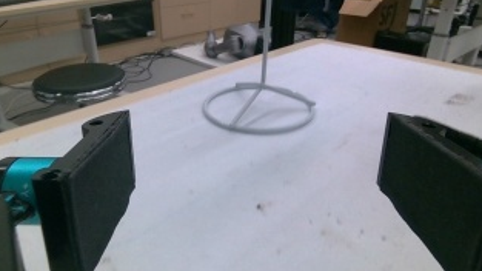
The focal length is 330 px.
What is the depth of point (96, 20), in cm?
255.9
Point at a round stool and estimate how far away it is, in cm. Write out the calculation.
Location: (80, 83)
Endpoints: (33, 83), (123, 83)
Apparent size = 123 - 33 = 90 px
Actual size ≈ 29.7 cm
Depth = focal length * actual size / apparent size = 330 * 29.7 / 90 = 108.9 cm
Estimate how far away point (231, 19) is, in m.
3.471
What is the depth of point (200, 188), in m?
0.276
